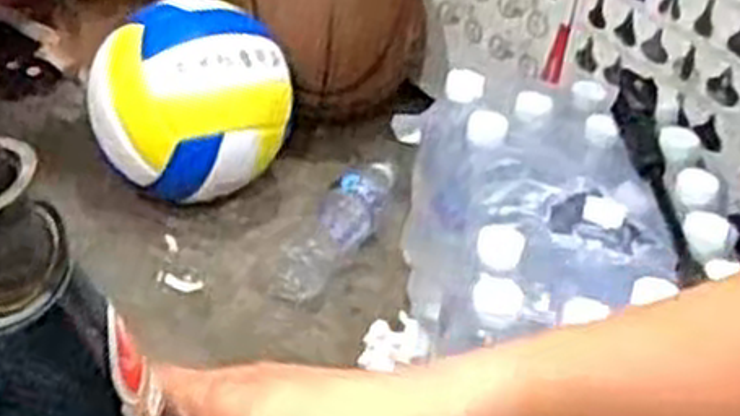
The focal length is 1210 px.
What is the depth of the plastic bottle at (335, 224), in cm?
121.4
